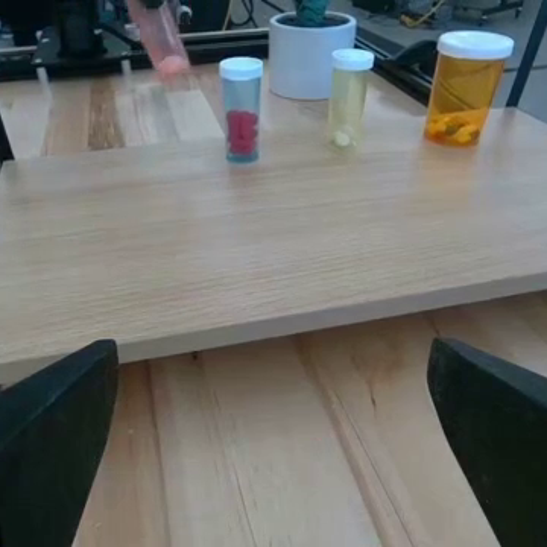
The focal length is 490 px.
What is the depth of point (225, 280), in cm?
25.5
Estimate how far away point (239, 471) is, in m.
0.218
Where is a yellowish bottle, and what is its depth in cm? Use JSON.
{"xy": [350, 96], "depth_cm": 34.1}
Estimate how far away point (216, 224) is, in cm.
29.4
